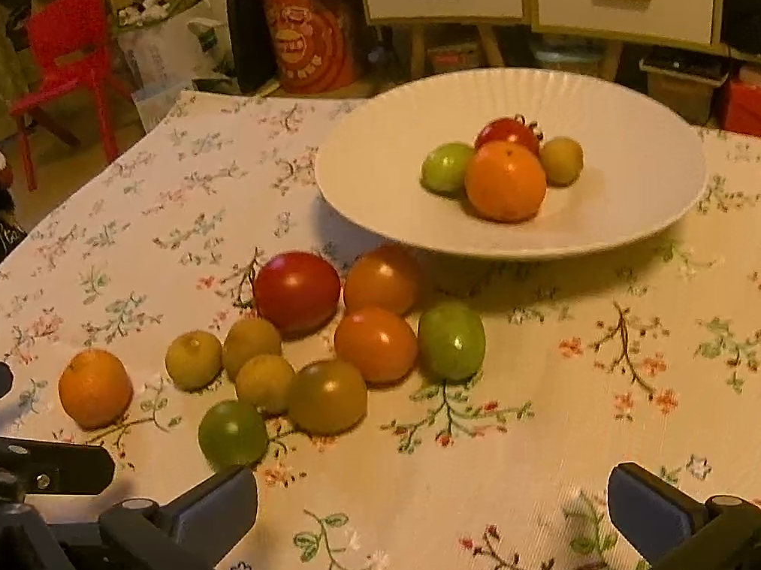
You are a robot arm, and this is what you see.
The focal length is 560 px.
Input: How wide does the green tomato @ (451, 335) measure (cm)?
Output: Around 2.6 centimeters, I'd say.
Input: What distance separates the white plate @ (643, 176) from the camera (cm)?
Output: Roughly 27.6 centimeters from the viewpoint.
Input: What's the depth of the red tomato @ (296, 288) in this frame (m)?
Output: Approximately 0.241 meters.
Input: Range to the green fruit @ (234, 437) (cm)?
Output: About 19.8 centimeters.
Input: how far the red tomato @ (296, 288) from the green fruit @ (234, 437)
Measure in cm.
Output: 7.4 centimeters or so.
